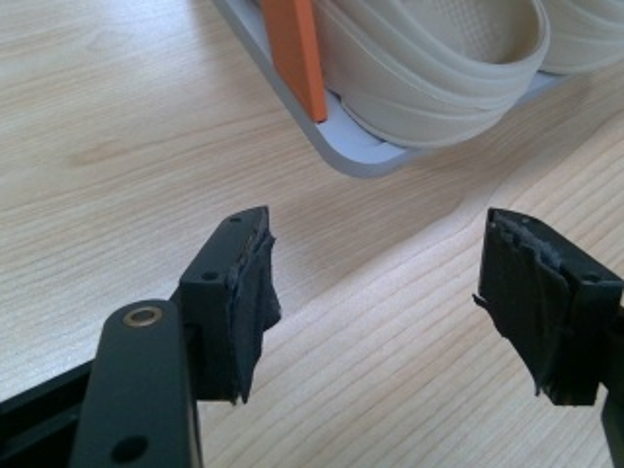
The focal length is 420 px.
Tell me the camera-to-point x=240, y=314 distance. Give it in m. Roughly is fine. Around 0.08 m
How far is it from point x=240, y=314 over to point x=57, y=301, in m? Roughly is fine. Around 0.11 m
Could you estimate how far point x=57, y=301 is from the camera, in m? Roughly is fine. Around 0.16 m
